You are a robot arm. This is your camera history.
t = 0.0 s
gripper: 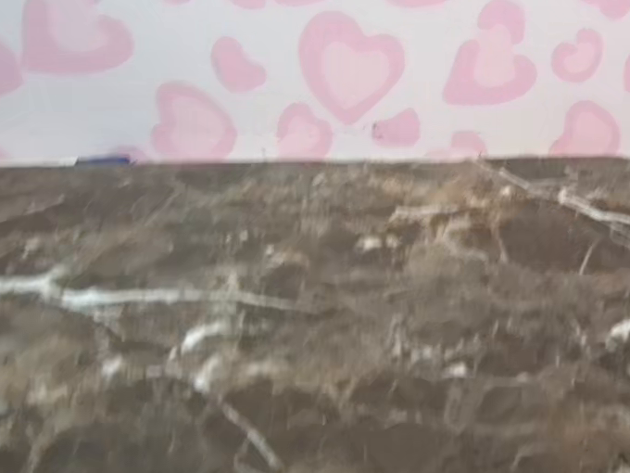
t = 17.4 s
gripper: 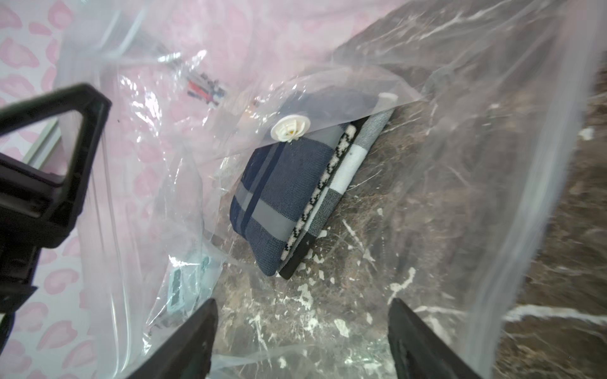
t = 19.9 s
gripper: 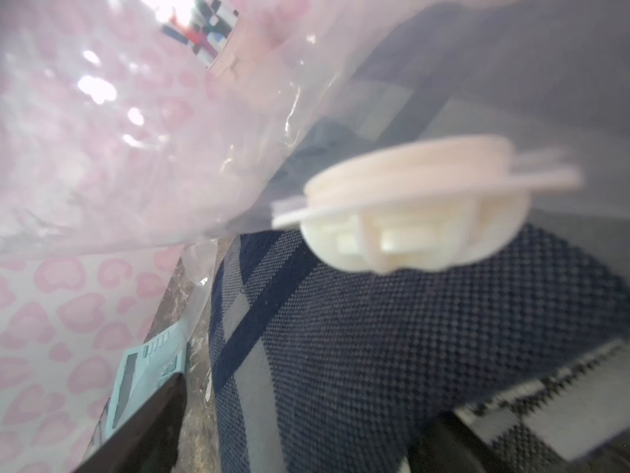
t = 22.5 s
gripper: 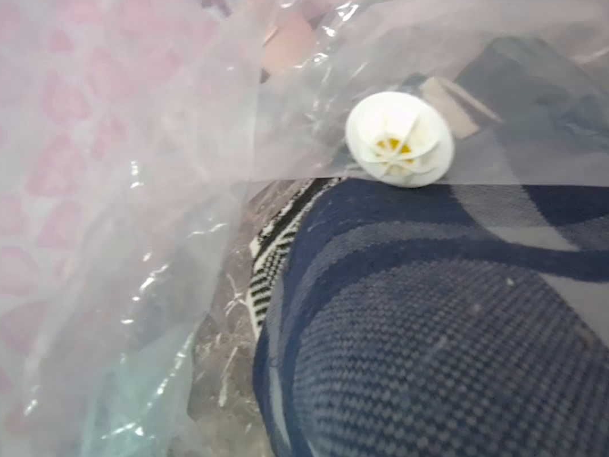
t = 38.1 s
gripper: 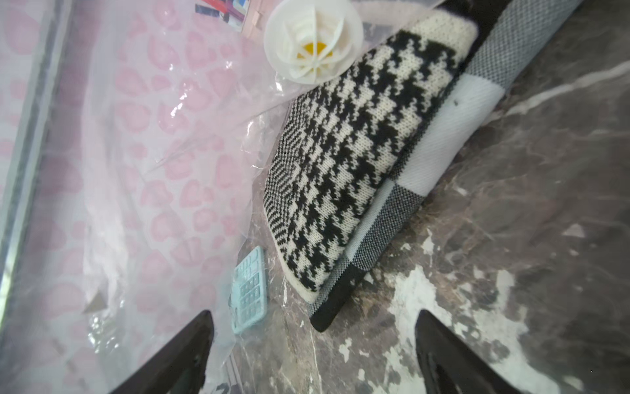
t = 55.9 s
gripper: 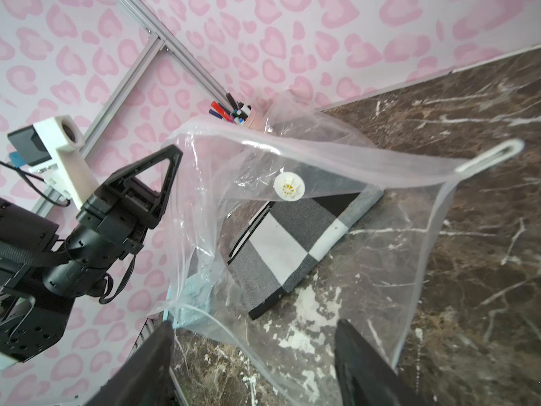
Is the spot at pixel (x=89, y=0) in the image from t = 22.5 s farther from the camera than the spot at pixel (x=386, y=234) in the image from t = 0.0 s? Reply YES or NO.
YES
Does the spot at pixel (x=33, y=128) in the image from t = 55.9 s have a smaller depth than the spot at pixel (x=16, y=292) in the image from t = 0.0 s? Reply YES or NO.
YES
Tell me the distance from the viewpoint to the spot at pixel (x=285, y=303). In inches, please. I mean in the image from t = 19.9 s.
4.9 inches
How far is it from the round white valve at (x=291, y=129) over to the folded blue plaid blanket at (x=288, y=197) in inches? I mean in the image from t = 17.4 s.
3.6 inches
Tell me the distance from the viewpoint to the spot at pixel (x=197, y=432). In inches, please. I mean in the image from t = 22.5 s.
16.4 inches
